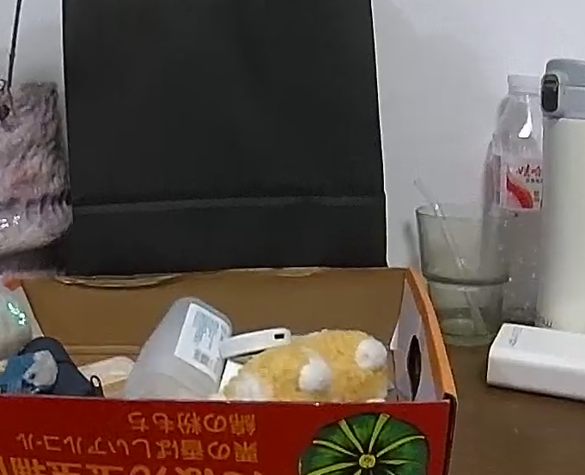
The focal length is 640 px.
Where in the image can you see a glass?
(462, 272)

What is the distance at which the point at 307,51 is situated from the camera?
18.87 inches

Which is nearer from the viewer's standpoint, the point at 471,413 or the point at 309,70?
the point at 471,413

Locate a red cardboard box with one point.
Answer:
[123,461]

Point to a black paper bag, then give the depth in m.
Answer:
(222,110), 0.498 m

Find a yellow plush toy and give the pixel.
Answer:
(311, 377)

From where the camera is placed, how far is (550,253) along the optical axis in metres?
0.479

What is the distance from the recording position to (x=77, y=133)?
50.3 cm

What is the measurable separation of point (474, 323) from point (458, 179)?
6.19 inches

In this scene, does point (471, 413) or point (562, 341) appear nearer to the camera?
point (471, 413)

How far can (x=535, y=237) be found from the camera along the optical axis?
545 mm

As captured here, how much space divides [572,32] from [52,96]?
1.622 ft

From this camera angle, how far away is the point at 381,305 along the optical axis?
0.493 metres

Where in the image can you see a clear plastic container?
[184, 345]

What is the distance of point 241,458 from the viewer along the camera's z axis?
0.278m

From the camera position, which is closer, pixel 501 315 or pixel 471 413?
pixel 471 413

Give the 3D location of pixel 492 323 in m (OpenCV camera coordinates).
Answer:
(0.170, 0.067, 0.519)

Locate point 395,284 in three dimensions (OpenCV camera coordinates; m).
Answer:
(0.079, 0.035, 0.488)

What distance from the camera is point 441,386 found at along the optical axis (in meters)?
0.279

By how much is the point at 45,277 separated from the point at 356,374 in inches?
12.06

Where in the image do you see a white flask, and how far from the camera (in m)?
(578,197), 0.454 m

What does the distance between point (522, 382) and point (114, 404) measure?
11.34 inches

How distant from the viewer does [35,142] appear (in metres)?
0.517
